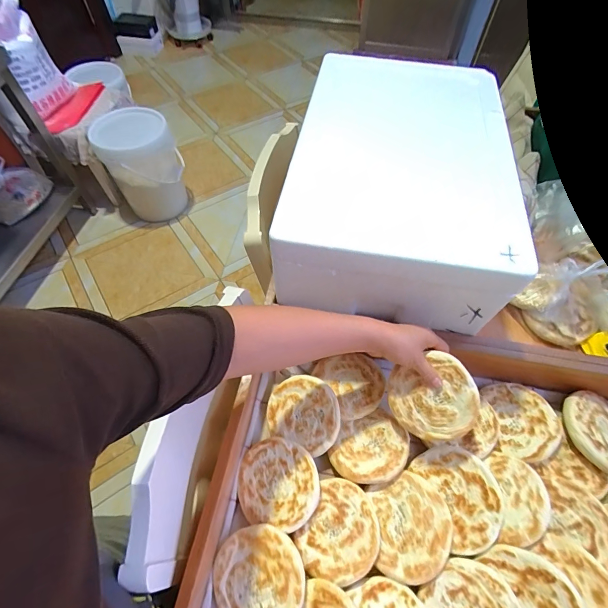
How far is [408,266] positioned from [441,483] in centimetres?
31.5

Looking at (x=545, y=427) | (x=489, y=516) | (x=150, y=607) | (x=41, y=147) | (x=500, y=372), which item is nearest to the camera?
(x=150, y=607)

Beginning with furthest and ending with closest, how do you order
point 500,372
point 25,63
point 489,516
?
point 25,63
point 500,372
point 489,516

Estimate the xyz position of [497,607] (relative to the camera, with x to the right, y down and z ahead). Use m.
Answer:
(0.230, 0.362, 0.403)

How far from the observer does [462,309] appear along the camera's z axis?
498 millimetres

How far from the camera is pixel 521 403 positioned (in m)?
0.55

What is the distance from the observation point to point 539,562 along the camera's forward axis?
0.42 metres

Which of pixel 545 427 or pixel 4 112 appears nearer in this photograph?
pixel 545 427

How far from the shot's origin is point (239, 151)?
232.5 centimetres

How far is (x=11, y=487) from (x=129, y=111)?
1818mm

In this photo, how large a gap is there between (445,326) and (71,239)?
1.82 meters

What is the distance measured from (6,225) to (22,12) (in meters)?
0.79

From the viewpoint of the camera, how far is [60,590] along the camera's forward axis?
16.3cm

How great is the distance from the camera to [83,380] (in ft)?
0.65

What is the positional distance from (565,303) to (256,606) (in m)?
0.71

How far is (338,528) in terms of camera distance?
0.46 meters

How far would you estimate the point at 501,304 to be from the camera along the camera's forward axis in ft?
1.56

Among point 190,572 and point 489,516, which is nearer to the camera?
point 190,572

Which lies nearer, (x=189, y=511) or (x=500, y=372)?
(x=189, y=511)

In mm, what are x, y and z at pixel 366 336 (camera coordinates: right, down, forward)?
(78, 41, 427)

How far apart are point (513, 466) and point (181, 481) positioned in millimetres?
466

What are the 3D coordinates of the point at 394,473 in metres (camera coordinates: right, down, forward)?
(0.128, 0.240, 0.479)

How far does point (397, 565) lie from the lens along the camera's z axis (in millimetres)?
436
